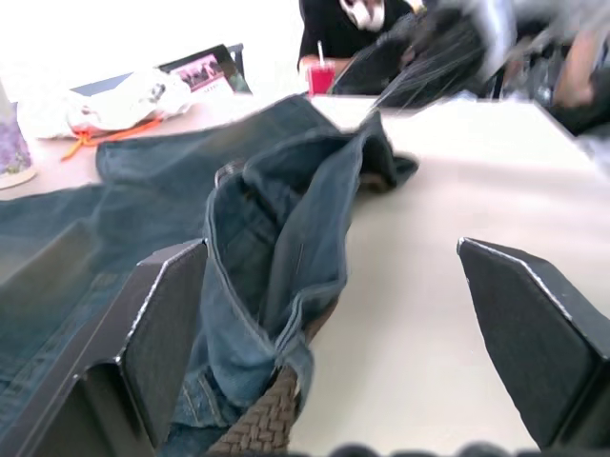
depth to the spot at (281, 255): 25.3 cm
viewer distance to the spot at (5, 297): 26.2 cm
the spot at (163, 427) distance to camera: 7.1 cm
